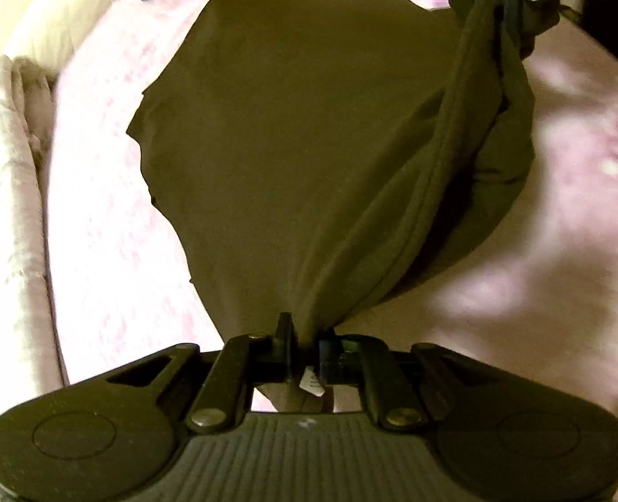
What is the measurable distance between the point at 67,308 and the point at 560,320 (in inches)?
27.26

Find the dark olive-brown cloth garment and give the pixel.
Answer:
(304, 136)

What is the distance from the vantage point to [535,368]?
0.172 metres

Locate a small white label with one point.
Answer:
(312, 384)

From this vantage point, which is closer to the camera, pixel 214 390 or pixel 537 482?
pixel 537 482

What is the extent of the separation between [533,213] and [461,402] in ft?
0.606

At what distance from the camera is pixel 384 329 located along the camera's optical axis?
0.230m

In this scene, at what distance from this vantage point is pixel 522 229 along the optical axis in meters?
0.193

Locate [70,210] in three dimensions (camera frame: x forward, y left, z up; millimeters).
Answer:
(554, 497, 85)

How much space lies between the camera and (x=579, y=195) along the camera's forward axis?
175 millimetres

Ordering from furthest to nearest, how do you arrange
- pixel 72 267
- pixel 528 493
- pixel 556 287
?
1. pixel 72 267
2. pixel 556 287
3. pixel 528 493

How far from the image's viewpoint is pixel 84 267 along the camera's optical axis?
470 millimetres

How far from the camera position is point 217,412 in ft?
0.212

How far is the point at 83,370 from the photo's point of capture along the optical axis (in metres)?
0.424

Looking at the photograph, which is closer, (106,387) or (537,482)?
(537,482)

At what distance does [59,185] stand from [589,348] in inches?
36.62

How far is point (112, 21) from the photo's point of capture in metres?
0.811

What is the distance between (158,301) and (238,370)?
31.0 centimetres

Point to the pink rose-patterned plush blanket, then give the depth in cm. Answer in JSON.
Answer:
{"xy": [104, 206], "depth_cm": 46.7}

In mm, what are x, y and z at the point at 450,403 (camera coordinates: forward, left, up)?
(64, -32, -34)
